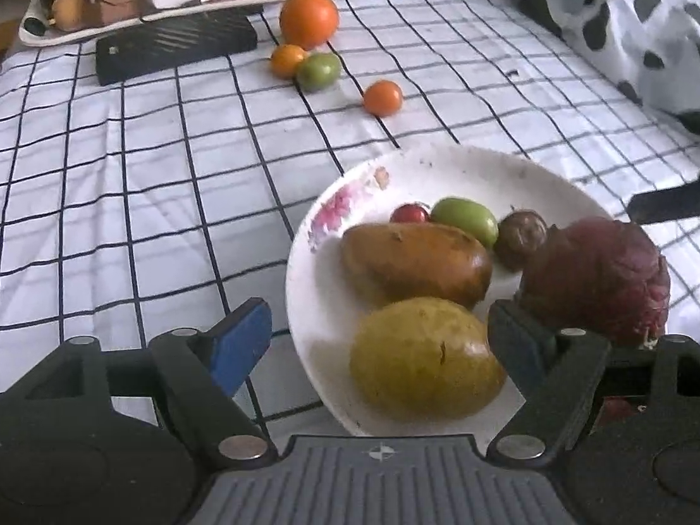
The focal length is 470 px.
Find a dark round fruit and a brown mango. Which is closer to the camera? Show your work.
Dark round fruit: at (522, 231), depth ≈ 25.6 cm
Brown mango: at (416, 262), depth ≈ 21.5 cm
Comparison: 21.5 < 25.6
Closer to the camera: brown mango
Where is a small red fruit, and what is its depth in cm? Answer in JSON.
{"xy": [410, 214], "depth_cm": 25.4}
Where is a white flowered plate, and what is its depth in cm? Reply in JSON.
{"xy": [447, 171], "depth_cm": 28.8}
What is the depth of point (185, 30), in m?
0.380
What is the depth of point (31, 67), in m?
0.336
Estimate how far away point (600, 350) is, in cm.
9.0
